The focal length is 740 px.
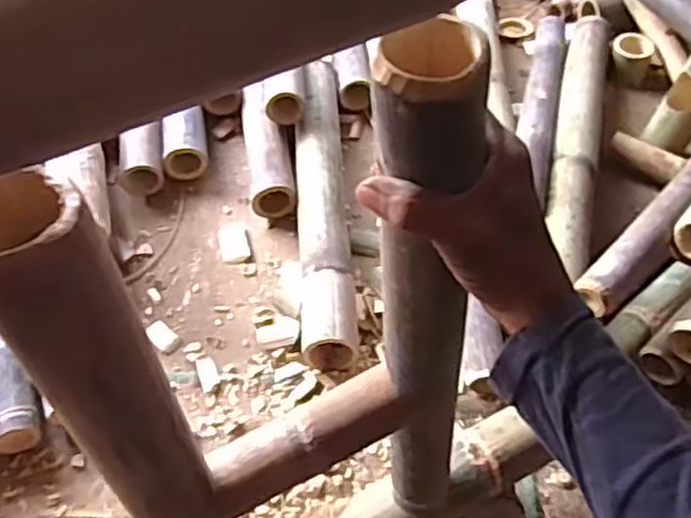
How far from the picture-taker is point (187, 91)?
0.948 ft

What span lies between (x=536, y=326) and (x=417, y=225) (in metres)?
0.087

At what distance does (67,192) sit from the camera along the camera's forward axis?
0.323m

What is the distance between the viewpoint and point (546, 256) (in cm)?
42.4

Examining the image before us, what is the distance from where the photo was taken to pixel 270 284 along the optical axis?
1.126m

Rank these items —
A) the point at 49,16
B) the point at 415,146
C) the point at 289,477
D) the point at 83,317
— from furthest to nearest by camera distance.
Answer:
the point at 289,477 > the point at 415,146 > the point at 83,317 > the point at 49,16

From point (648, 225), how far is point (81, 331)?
2.765 ft

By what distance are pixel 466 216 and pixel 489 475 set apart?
1.752 feet

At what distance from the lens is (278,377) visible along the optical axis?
1.043 metres

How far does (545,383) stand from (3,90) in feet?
1.018

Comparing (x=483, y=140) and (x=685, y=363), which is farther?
(x=685, y=363)

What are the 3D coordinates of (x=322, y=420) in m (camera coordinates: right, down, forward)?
(-0.019, 0.124, 0.599)

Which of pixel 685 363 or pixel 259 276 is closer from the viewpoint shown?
pixel 685 363

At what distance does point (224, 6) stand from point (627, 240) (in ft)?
2.715

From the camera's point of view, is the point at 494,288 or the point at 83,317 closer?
the point at 83,317

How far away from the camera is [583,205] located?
108.5 cm

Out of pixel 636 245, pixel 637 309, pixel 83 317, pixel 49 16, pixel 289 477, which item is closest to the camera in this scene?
pixel 49 16

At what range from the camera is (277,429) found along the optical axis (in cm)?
60.1

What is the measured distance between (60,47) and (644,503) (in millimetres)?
337

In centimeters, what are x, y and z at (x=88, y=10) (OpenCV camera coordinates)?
(-9.2, -9.0, 25.5)

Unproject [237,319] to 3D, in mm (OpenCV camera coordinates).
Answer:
(-160, 84, 1098)

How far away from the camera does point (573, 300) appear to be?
0.420 meters

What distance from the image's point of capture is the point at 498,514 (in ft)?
2.962
